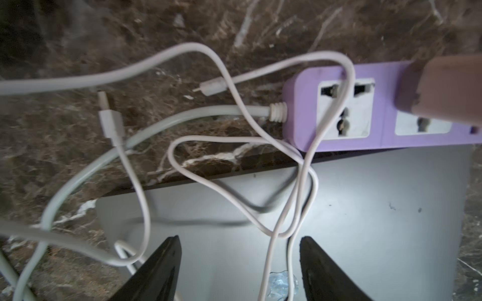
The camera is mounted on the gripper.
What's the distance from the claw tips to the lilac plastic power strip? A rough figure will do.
Approximately 4 inches.
